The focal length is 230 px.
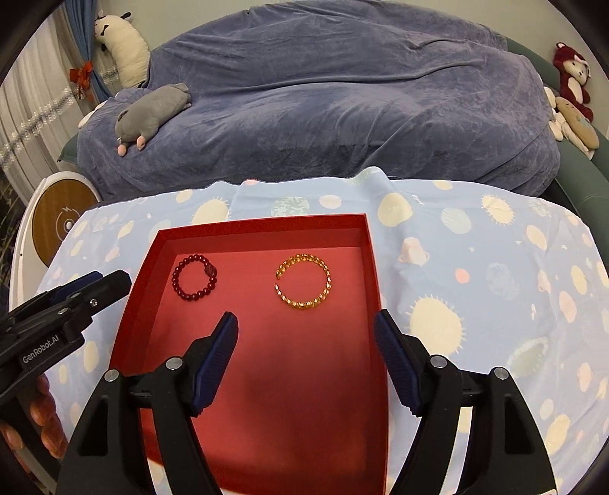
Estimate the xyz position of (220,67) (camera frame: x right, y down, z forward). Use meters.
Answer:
(-0.430, -0.949, 0.844)

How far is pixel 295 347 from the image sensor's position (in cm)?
19.9

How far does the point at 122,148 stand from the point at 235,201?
2.991 ft

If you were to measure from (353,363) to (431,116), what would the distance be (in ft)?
2.519

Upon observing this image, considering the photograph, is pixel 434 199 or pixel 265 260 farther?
pixel 434 199

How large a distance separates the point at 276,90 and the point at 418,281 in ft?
3.189

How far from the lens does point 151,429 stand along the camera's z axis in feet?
0.493

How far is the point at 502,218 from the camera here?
25.5cm

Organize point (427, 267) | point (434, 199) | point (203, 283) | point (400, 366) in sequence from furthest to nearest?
point (434, 199) → point (203, 283) → point (427, 267) → point (400, 366)

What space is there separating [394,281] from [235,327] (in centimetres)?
16.3

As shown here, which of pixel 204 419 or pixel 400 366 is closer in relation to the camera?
pixel 400 366

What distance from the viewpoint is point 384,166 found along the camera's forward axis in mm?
699

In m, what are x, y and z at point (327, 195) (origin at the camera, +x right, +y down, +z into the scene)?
(0.029, -0.082, 0.311)

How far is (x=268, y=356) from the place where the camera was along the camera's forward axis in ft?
0.644

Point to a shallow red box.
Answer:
(365,259)

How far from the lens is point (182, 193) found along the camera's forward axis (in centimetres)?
36.7

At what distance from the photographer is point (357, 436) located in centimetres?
14.5

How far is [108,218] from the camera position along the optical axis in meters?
0.378

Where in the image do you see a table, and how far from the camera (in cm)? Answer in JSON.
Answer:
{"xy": [495, 342], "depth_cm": 16.7}
